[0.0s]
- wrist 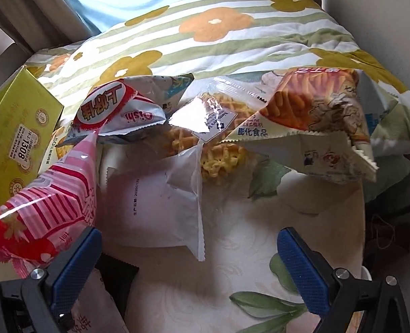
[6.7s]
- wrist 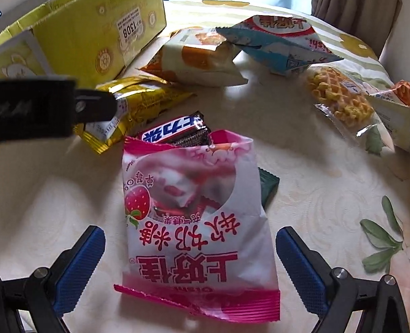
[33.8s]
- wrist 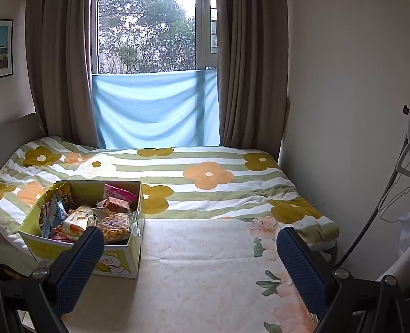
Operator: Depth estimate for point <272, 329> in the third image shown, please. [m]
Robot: 0.305 metres.
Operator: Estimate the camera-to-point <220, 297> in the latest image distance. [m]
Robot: 0.385 metres.
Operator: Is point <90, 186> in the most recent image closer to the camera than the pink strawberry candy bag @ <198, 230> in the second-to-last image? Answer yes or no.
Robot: No.
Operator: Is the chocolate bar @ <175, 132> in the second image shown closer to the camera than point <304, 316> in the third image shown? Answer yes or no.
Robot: Yes.
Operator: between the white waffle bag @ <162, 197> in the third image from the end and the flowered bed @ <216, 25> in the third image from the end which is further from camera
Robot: The flowered bed.
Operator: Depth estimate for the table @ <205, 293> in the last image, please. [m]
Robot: 0.393 metres.
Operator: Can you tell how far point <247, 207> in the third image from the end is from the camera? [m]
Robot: 0.162 metres.
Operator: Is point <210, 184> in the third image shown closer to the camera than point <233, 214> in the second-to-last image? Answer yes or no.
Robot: No.
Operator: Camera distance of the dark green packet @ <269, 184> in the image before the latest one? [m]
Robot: 0.142 metres.
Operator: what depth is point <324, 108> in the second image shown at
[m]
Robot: 0.172 metres.
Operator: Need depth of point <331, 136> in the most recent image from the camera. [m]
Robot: 1.008 metres.
